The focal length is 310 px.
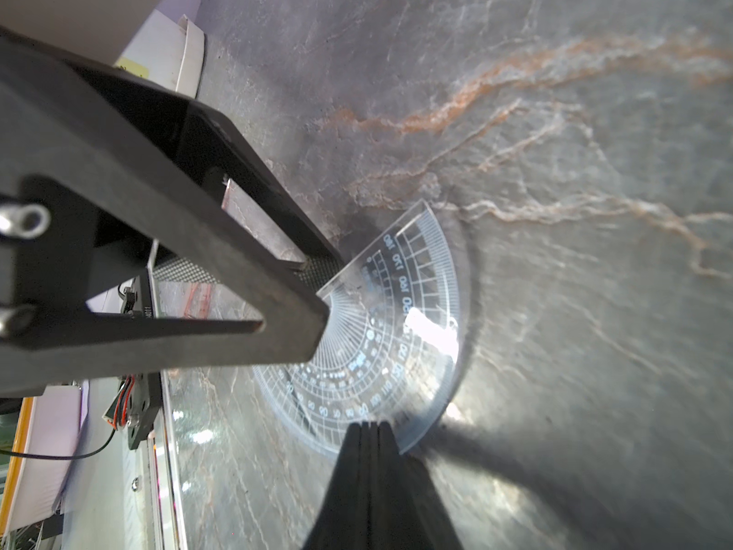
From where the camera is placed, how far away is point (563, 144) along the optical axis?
0.078m

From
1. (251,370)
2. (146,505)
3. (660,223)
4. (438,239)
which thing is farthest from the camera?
(146,505)

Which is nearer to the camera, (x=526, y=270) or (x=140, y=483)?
(x=526, y=270)

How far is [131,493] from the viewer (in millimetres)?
290

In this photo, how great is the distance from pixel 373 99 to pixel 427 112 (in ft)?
0.107

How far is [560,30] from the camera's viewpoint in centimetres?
8.2

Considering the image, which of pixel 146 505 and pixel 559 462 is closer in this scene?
pixel 559 462

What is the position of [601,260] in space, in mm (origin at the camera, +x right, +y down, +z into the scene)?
(53, -3, 70)

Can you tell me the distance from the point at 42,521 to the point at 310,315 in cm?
86.2

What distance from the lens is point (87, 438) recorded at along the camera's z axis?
48.9 cm

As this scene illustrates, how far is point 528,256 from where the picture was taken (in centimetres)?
8.0

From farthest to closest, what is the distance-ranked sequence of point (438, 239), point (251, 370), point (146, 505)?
point (146, 505) > point (251, 370) > point (438, 239)

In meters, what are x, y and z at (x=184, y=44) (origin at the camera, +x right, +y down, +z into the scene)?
(-0.208, -0.244, 0.342)

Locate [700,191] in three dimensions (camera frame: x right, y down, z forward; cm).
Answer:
(6.5, -1.5, 6.0)

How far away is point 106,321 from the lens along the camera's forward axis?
69 millimetres

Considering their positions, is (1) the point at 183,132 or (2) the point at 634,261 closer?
(2) the point at 634,261

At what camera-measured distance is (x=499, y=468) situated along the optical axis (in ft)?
0.258

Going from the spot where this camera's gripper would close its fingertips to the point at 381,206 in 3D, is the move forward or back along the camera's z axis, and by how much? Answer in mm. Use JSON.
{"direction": "forward", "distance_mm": 22}

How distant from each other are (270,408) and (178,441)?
0.134 metres

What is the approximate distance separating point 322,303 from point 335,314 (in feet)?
0.144

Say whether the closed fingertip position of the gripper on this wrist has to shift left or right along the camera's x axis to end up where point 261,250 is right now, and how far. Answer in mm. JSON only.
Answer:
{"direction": "left", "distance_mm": 26}

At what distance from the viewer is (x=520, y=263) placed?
8.1 centimetres

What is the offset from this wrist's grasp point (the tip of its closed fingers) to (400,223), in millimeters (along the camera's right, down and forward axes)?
(12, -66, 14)

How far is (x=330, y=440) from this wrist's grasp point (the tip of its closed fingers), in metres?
0.028

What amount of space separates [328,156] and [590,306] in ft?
0.395

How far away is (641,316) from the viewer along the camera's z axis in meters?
0.064

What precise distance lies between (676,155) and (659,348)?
0.037 m
